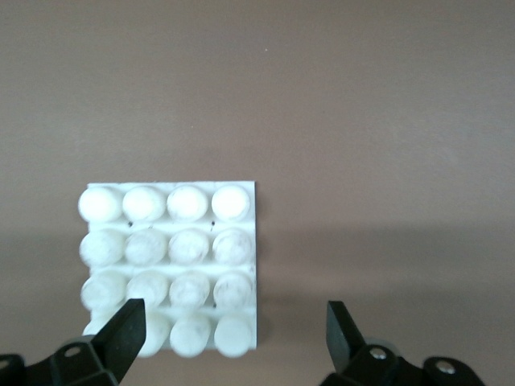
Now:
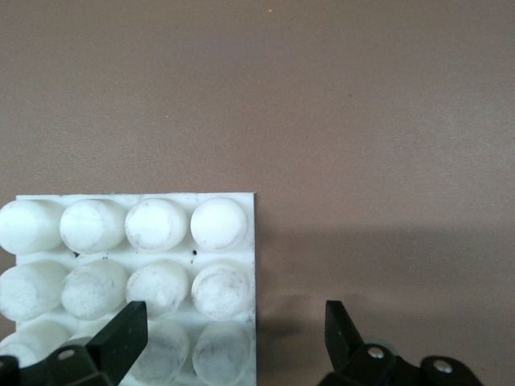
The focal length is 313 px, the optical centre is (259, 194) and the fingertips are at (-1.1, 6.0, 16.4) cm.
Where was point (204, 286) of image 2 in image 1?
[221, 244]
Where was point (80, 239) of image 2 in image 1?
[137, 213]
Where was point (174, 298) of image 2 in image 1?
[201, 252]
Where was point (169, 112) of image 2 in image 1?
[194, 123]
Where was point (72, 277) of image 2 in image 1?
[132, 238]
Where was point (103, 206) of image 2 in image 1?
[152, 191]
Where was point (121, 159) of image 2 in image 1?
[159, 157]
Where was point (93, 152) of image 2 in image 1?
[139, 152]
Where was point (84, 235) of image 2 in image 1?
[140, 210]
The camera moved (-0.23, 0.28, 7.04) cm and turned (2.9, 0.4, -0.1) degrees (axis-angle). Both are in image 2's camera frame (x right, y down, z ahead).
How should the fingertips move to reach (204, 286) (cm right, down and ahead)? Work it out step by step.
Same point in image 1: (221, 244)
Lens distortion: small
Corrected for the turn = (221, 244) rotated by (-2.9, -0.4, 0.1) degrees = (218, 260)
Shift in y = 260 - 286 = -26 px
Pixels from centre = 260 - 194 = 66 px
Depth = (focal length * move down - pixels from centre * move ahead) / shift = (313 * 0.28 - 66 * 7.04) / (-26) = (87.64 - 464.64) / (-26) = -377 / (-26) = 14.5 cm
Right of the camera = (x - centre x) * depth / focal length = (204 - 259) * 14.5 / 313 = -2.5 cm
Down from the camera = (y - centre y) * depth / focal length = (286 - 194) * 14.5 / 313 = 4.3 cm
From the fingertips = (right, down, depth) - fingertips = (-2.5, 4.3, 14.5) - (-1.1, 6.0, 16.4) = (-1.4, -1.7, -1.9) cm
Would closing now pinch that exact spot? no
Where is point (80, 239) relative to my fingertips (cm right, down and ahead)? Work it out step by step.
Same point in image 1: (137, 213)
Lens distortion: small
Corrected for the turn = (137, 213) rotated by (-2.9, -0.4, 0.1) degrees = (134, 229)
Shift in x = 134 - 80 = 54 px
Pixels from centre = 134 - 259 = -125 px
Depth = (focal length * move right - pixels from centre * move ahead) / shift = (313 * (-0.23) - (-125) * 7.04) / 54 = (-71.99 - (-880)) / 54 = 808.01 / 54 = 15.0 cm
Right of the camera = (x - centre x) * depth / focal length = (80 - 259) * 15.0 / 313 = -8.6 cm
Down from the camera = (y - centre y) * depth / focal length = (239 - 194) * 15.0 / 313 = 2.2 cm
From the fingertips = (right, down, depth) - fingertips = (-8.6, 2.2, 15.0) - (-1.1, 6.0, 16.4) = (-7.5, -3.8, -1.4) cm
Would closing now pinch that exact spot? no
